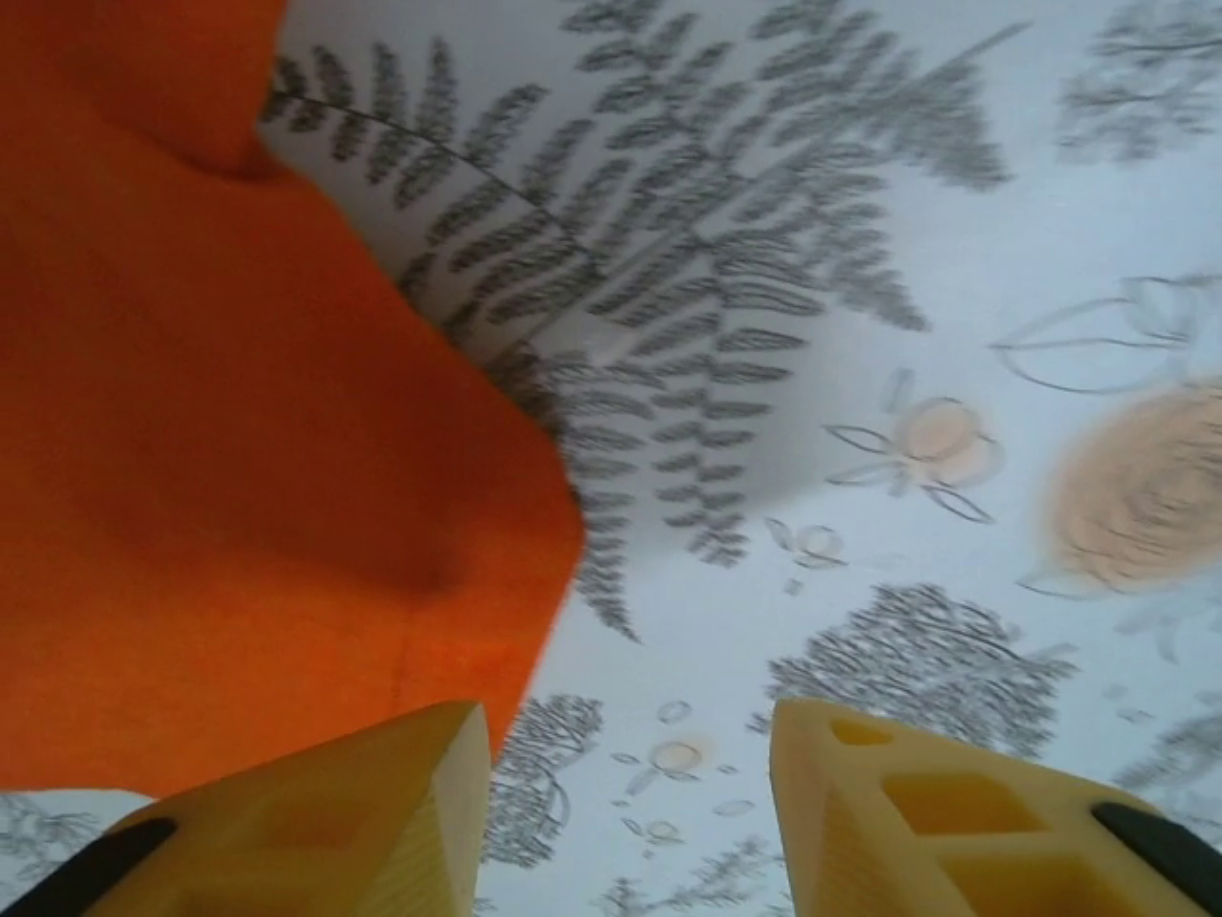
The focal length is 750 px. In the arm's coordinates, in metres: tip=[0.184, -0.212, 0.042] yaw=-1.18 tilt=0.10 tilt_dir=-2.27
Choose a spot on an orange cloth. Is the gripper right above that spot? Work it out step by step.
Orange cloth: pixel (287, 533)
Spot straight below the gripper: (620, 578)
Gap right in the picture: about -0.049 m
Gap up in the picture: about 0.014 m
Picture right, in the arm's axes = (cos(yaw), sin(yaw)) = (cos(-1.18), sin(-1.18)) = (0.381, -0.925)
Picture up, in the arm's axes = (-sin(yaw), cos(yaw)) = (0.925, 0.381)
Move = gap right * picture right + gap up * picture up = -0.049 * (0.381, -0.925) + 0.014 * (0.925, 0.381) = (-0.006, 0.051) m
Goal = tip + move = (0.184, -0.212) + (-0.006, 0.051) = (0.178, -0.161) m
Distance to move = sqrt((-0.006)^2 + 0.051^2) = 0.051 m
Lined up (within 0.02 m)? 0.051 >= 0.02, so no
